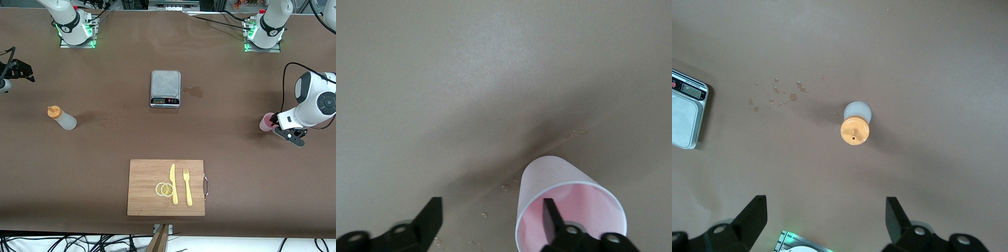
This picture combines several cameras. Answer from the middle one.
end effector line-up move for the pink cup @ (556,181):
right: 44 millimeters, up: 30 millimeters
